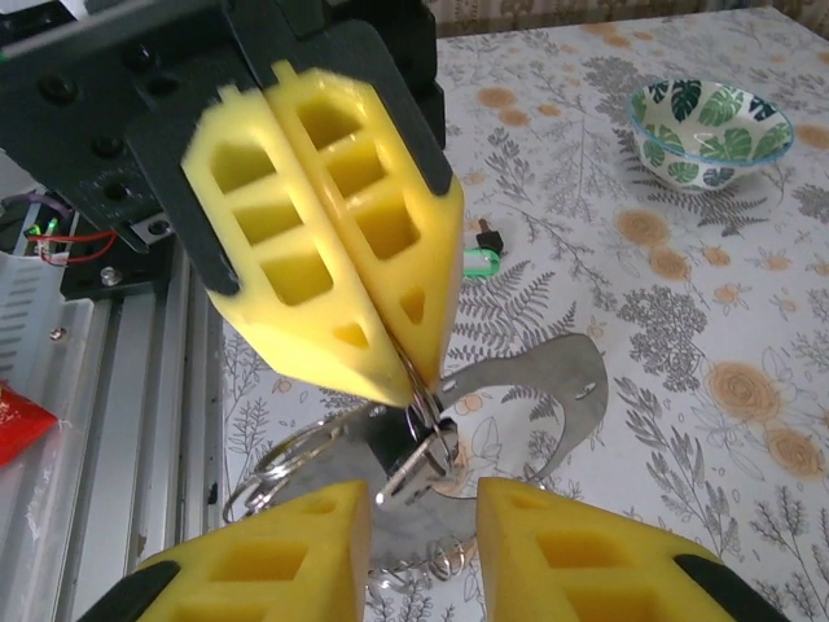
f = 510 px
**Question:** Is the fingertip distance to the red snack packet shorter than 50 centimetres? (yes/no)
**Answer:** yes

